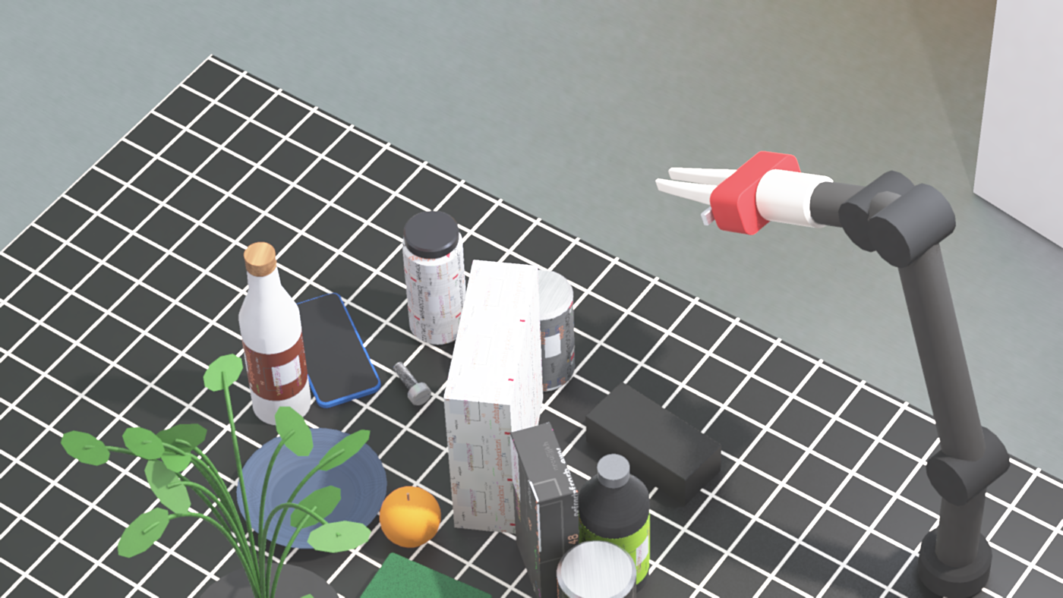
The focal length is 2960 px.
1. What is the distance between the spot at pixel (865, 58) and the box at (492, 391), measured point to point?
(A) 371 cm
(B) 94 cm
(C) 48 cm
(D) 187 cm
D
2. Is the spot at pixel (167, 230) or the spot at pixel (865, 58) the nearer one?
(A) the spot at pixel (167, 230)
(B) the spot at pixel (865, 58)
A
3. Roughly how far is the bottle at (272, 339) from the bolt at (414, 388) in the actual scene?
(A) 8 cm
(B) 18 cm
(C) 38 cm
B
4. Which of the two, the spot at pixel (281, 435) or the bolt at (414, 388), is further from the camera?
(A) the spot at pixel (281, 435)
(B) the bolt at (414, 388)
B
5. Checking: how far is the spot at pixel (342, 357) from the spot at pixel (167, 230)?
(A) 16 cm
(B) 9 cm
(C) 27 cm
C
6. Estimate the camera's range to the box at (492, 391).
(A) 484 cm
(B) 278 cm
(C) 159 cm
B
